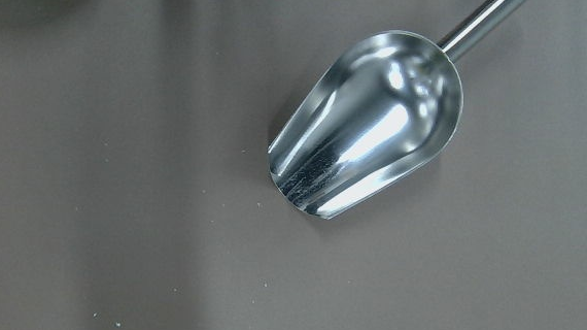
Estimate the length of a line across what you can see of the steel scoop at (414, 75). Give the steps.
Actual span ≈ 8.3 cm
Opposite edges: (371, 36), (459, 115)
Span in the image = sqrt((459 - 371)^2 + (115 - 36)^2) = 118 px
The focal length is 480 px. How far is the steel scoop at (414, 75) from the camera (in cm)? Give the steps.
Distance = focal length * actual span / span in the image = 480 * 8.3 / 118 = 33.8 cm
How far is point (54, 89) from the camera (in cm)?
36.6
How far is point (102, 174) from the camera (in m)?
0.368
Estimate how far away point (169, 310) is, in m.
0.371
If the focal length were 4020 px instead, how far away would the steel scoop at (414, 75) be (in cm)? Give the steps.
Distance = focal length * actual span / span in the image = 4020 * 8.3 / 118 = 282.8 cm
